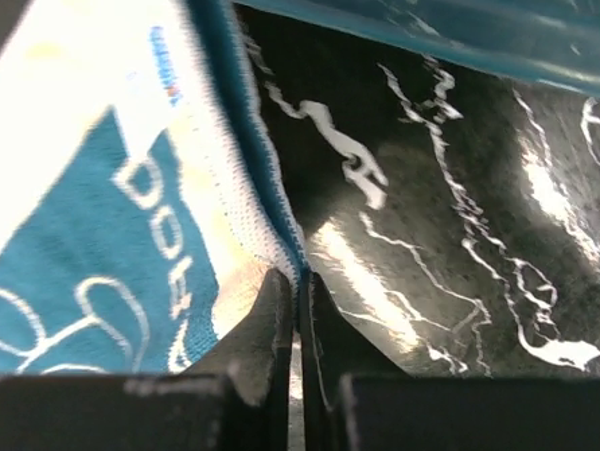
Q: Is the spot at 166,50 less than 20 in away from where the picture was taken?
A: yep
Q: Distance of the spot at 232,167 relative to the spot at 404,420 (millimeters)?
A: It comes to 178 mm.
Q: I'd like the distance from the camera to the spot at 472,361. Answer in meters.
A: 0.241 m.
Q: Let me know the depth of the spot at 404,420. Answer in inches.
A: 1.3 in, roughly.
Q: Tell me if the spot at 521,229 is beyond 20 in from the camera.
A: nope
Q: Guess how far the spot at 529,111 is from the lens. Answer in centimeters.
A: About 18.9 cm from the camera.
